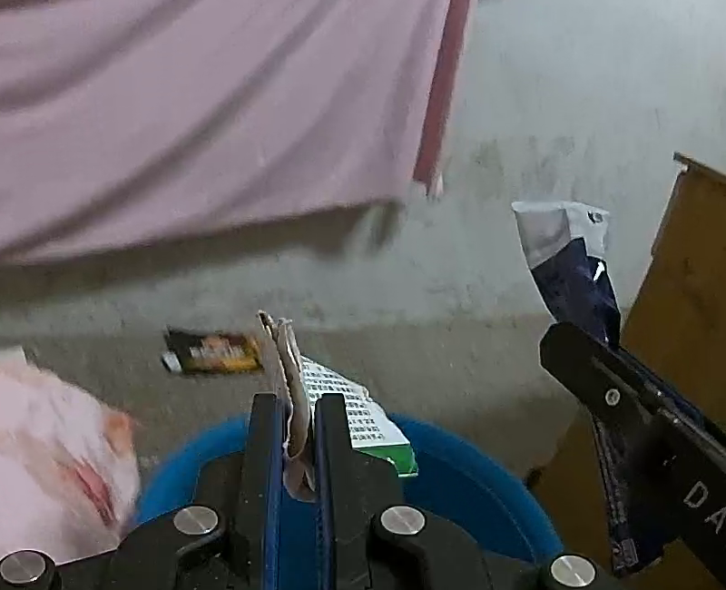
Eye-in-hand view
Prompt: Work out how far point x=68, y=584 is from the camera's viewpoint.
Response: About 6.1 cm from the camera.

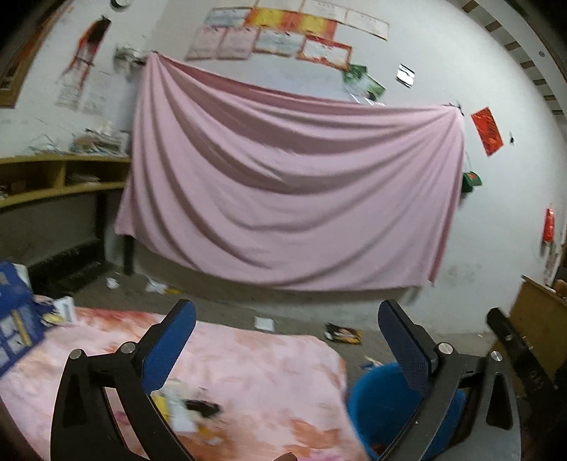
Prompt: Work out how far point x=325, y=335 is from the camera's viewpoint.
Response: About 108.8 cm from the camera.

